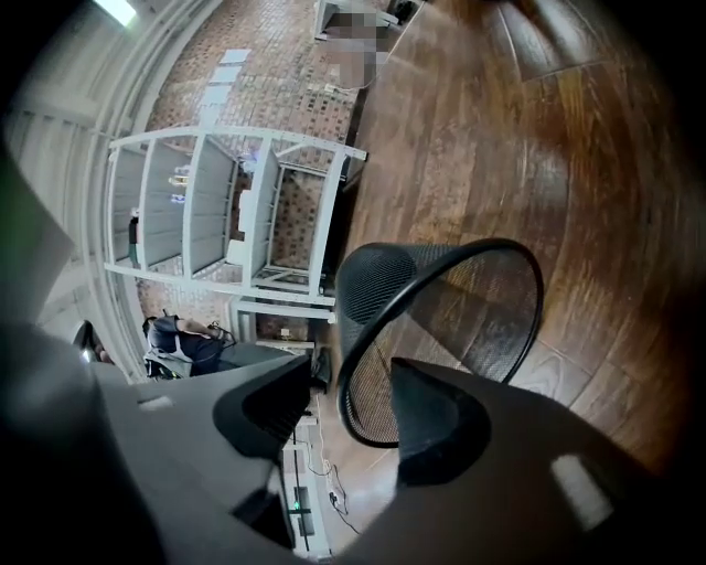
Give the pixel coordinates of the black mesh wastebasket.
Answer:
(441, 321)

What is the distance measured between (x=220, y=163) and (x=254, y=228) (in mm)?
653

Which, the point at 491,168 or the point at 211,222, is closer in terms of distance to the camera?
the point at 491,168

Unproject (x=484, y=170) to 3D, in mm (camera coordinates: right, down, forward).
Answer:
(217, -182, 201)

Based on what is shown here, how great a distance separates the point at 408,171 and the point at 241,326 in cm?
132.9

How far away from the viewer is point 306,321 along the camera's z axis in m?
1.696

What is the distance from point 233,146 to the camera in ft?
3.185

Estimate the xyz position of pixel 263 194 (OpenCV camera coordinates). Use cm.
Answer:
(-53.2, -50.6, 84.6)

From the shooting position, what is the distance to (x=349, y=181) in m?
1.140

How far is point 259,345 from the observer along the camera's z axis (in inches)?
38.04

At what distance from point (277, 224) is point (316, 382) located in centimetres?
129.2

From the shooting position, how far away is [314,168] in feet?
3.873

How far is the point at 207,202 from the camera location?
0.848 meters

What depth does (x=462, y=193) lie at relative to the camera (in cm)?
24.9

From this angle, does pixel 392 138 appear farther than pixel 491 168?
Yes

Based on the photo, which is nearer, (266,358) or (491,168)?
(491,168)

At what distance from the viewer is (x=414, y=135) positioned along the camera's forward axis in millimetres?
391

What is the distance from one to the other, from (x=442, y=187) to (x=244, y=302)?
118.1 centimetres
